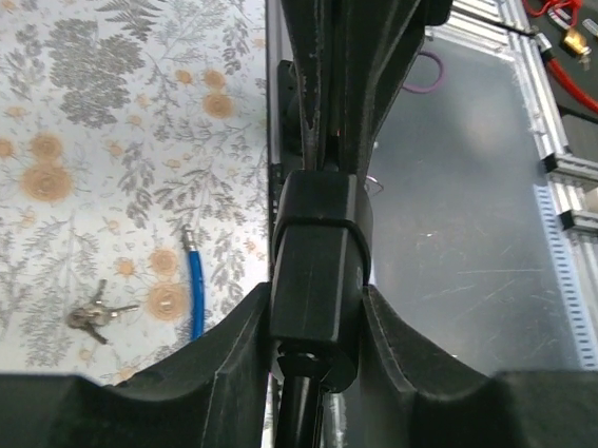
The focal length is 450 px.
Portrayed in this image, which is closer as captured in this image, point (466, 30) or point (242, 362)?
point (242, 362)

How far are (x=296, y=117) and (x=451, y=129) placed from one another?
29.3 cm

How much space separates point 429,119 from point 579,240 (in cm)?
33.1

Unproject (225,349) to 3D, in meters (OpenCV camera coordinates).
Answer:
(-0.014, 0.025, 0.089)

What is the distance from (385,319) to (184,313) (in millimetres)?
392

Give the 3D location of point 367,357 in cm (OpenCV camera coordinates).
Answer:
(1.4, 2.7, 8.9)

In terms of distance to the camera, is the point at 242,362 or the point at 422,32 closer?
the point at 242,362

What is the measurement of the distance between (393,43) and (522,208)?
67.2cm

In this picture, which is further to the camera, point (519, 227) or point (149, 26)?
point (519, 227)

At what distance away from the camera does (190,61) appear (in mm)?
597

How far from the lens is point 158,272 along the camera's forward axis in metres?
0.476

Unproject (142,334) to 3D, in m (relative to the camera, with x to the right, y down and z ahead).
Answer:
(-0.151, 0.108, 0.446)

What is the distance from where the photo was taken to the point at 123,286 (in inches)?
18.03

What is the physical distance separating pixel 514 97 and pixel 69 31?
0.735 meters

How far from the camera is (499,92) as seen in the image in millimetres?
827

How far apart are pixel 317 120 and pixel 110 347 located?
0.378 m

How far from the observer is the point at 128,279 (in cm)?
46.2

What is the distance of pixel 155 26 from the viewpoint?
1.967ft

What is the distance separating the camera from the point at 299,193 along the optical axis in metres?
0.110

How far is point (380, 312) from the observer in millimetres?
112

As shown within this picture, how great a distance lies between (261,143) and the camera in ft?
1.923

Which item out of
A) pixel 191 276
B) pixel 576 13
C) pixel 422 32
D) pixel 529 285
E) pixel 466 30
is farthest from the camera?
pixel 576 13

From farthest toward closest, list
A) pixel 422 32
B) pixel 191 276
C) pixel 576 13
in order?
pixel 576 13 > pixel 191 276 > pixel 422 32
